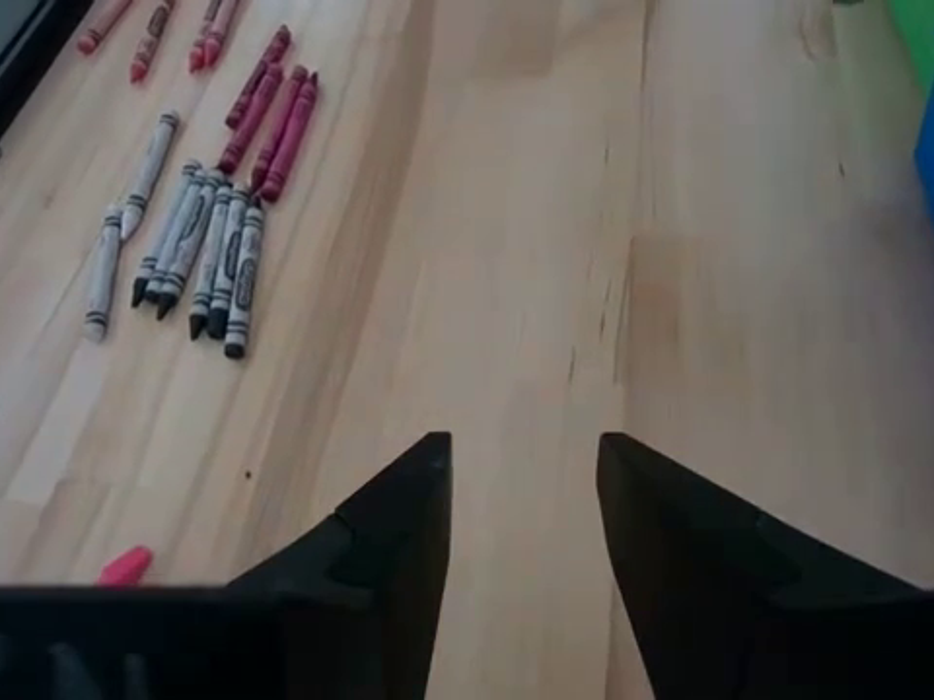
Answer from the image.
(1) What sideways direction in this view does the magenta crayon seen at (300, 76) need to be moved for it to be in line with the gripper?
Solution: right
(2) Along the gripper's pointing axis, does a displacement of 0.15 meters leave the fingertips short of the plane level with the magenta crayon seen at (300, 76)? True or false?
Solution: True
